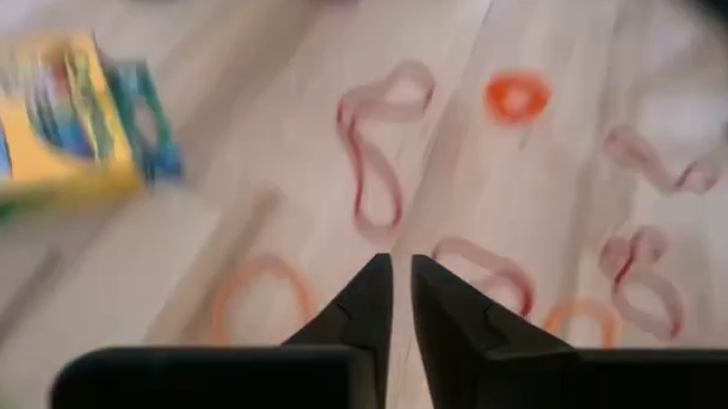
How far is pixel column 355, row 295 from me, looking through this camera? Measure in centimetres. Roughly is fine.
8cm
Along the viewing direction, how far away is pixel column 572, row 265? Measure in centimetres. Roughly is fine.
28cm
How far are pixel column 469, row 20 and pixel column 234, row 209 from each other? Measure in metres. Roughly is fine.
0.25m
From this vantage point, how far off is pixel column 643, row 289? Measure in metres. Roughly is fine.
0.30m
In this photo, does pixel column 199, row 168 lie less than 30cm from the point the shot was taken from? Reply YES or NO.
YES
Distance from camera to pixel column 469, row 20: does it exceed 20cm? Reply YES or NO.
YES
